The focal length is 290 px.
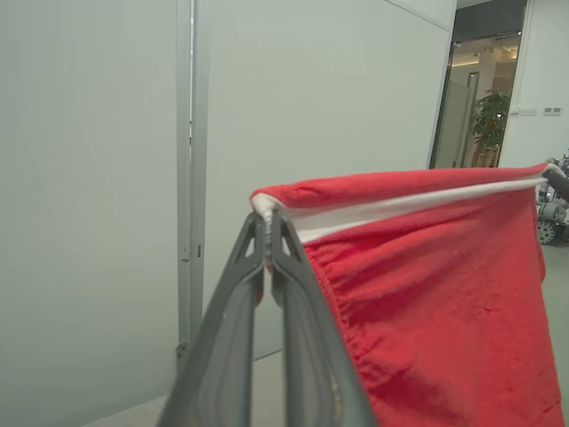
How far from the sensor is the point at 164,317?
0.717m

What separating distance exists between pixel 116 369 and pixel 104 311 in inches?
6.67

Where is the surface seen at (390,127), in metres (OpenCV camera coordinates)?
(0.374, -0.306, 1.049)

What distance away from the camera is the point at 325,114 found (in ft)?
2.842

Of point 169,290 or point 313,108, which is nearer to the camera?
point 169,290

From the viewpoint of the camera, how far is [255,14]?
0.669 metres

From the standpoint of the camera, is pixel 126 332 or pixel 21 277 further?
pixel 126 332

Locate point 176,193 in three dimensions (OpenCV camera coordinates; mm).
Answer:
(-253, -49, 657)

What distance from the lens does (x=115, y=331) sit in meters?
0.652

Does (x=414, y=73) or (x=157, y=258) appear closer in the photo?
(x=157, y=258)

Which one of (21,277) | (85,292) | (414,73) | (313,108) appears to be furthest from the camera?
(414,73)

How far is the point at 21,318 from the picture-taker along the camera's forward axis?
0.531 m

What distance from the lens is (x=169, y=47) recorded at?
22.41 inches

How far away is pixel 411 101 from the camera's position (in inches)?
42.57

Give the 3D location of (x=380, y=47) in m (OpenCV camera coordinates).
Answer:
(0.307, -0.532, 0.927)

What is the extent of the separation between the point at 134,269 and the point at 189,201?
0.201m

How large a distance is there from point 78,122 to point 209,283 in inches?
19.24

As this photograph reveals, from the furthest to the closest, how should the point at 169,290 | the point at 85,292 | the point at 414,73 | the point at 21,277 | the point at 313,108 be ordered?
the point at 414,73, the point at 313,108, the point at 169,290, the point at 85,292, the point at 21,277

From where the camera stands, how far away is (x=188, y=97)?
620mm

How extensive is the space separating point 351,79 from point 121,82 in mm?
659

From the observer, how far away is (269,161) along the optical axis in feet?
2.602

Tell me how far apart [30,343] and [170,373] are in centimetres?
34.2

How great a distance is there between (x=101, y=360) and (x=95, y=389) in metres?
0.080
